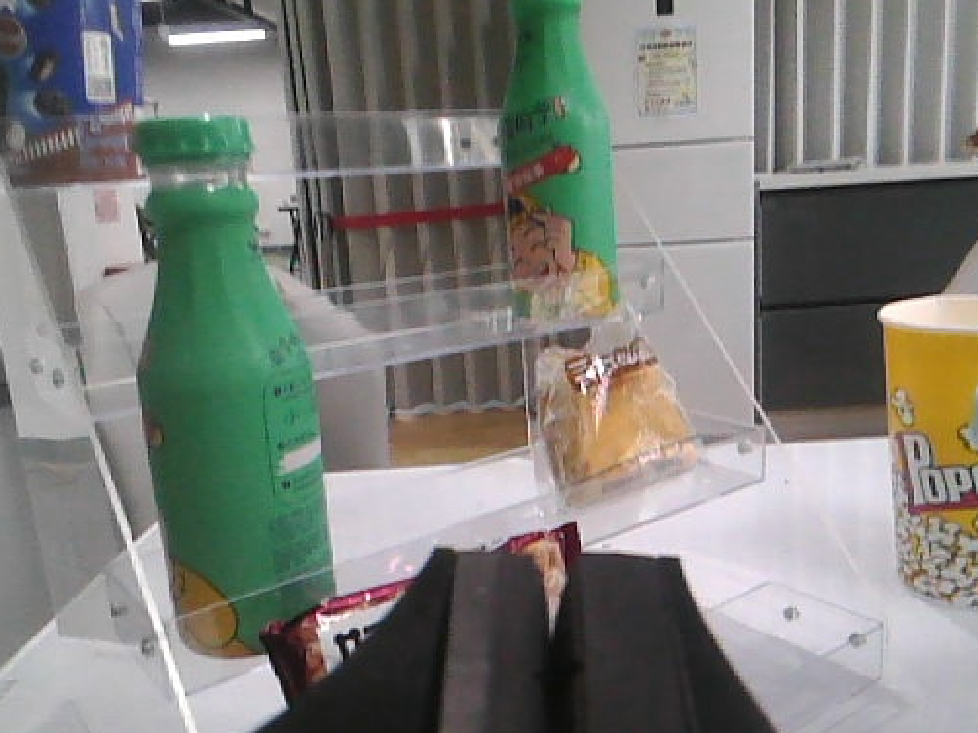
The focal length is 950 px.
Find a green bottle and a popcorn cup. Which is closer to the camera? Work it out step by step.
Green bottle: pixel (228, 398), depth ≈ 35.9 cm
Popcorn cup: pixel (959, 509), depth ≈ 58.0 cm
Comparison: 35.9 < 58.0
Closer to the camera: green bottle
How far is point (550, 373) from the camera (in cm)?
50.7
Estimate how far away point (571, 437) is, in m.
0.49
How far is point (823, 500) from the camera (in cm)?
79.4
